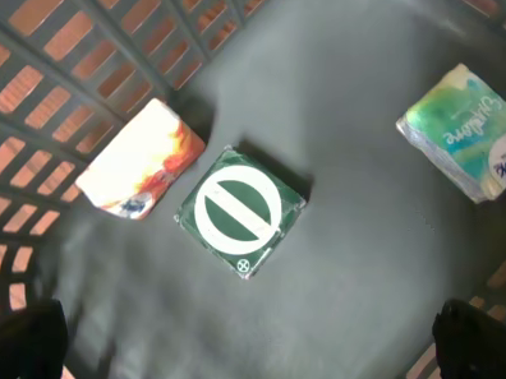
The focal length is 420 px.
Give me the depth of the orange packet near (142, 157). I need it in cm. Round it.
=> About 25 cm
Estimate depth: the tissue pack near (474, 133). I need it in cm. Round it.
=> About 24 cm
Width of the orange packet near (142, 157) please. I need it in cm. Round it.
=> About 5 cm
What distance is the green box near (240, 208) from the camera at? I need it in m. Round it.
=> About 0.26 m
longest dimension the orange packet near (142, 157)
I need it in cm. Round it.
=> About 7 cm
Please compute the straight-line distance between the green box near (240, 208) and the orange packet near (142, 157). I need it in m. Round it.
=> About 0.07 m
